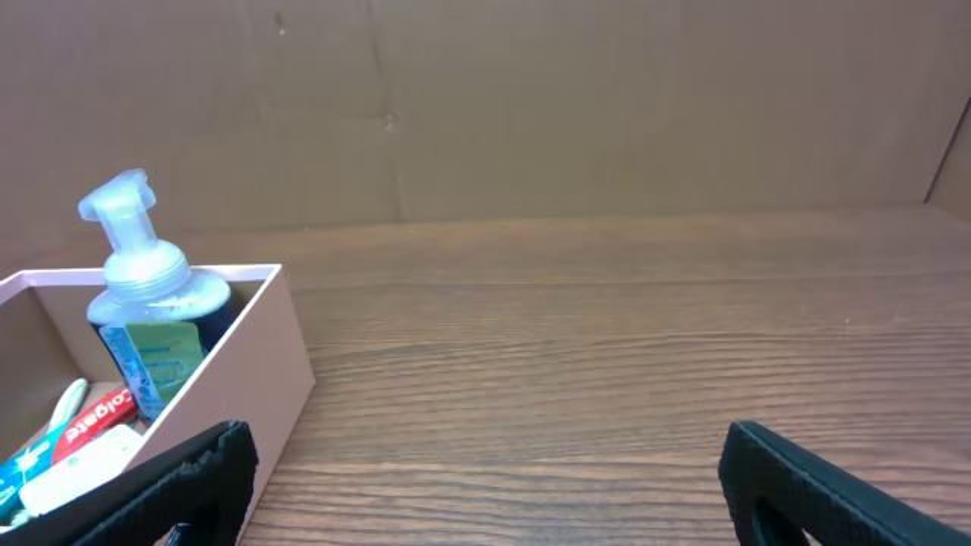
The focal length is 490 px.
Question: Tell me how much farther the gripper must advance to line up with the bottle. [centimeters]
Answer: 17.7

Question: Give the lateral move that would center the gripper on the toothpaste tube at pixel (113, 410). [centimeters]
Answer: left by 24.8

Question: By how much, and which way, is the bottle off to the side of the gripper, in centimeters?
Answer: left by 19.0

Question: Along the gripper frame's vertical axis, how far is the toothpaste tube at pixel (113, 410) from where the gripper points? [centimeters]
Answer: down by 14.9

